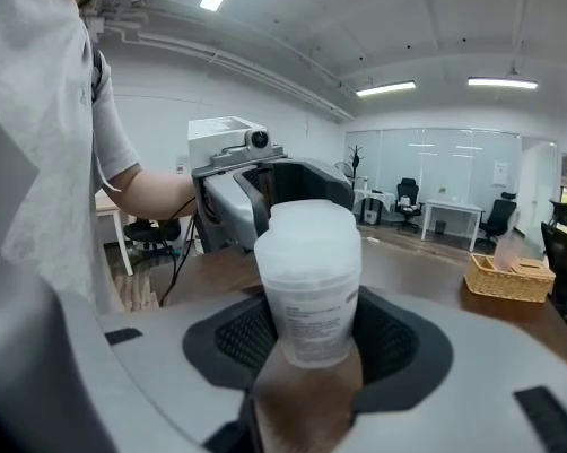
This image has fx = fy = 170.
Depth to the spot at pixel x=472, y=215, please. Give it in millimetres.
approximately 2083 mm
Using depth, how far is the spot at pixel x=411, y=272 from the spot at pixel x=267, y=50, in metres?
approximately 3.927 m
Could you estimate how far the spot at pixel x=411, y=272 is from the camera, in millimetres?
approximately 481 mm
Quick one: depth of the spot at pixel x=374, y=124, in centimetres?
approximately 341.1 cm
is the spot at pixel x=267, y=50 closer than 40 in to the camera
no
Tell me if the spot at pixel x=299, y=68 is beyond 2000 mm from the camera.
yes
